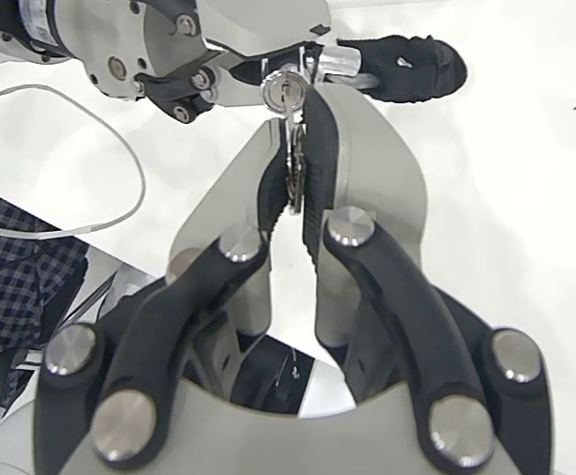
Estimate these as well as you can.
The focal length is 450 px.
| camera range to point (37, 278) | 30.0 inches |
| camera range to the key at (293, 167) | 4.7 inches |
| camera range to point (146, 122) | 20.9 inches |
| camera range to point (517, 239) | 17.6 inches |
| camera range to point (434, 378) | 2.7 inches |
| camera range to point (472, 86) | 16.4 inches |
